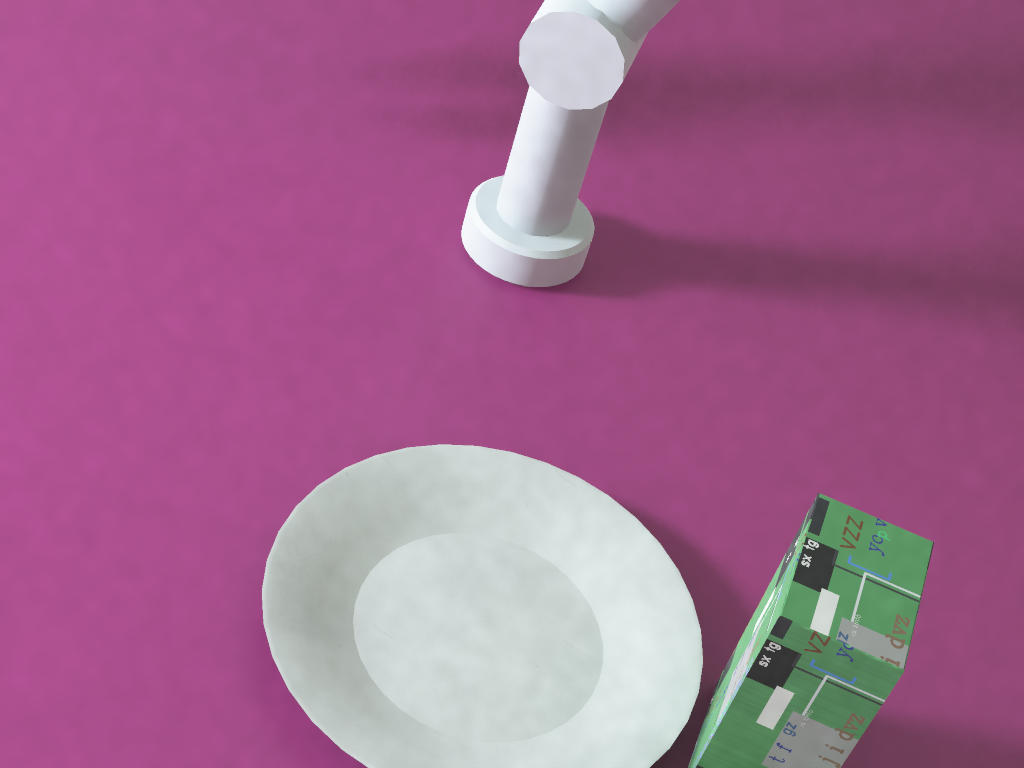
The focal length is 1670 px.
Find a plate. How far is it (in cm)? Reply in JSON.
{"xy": [480, 616], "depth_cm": 98.6}
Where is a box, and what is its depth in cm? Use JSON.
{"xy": [818, 645], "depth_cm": 81.1}
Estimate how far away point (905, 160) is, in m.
1.446
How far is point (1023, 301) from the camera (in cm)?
133.9
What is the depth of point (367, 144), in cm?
129.0
